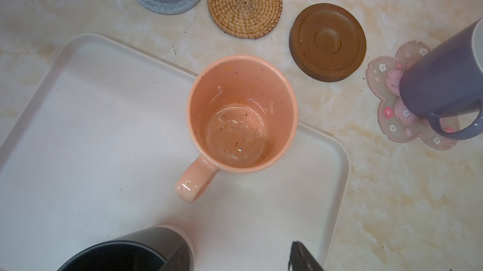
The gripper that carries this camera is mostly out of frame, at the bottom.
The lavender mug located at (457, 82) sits 28.1 cm from the gripper's fingertips.
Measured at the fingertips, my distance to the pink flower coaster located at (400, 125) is 29.7 cm.
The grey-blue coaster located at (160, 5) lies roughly 31.2 cm from the fingertips.
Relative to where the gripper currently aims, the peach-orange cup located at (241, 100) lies 0.3 cm right and 3.5 cm up.
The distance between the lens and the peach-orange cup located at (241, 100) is 22.1 cm.
